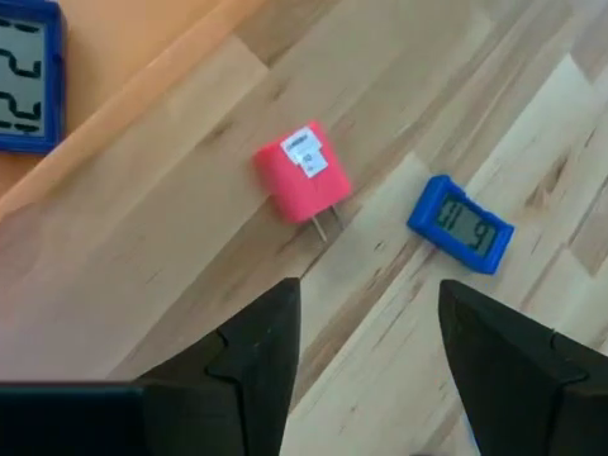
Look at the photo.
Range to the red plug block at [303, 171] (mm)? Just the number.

189

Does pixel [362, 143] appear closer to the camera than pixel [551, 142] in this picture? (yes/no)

yes

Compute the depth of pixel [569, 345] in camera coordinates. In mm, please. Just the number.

66

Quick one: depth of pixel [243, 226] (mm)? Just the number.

215

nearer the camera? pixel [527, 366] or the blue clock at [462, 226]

pixel [527, 366]

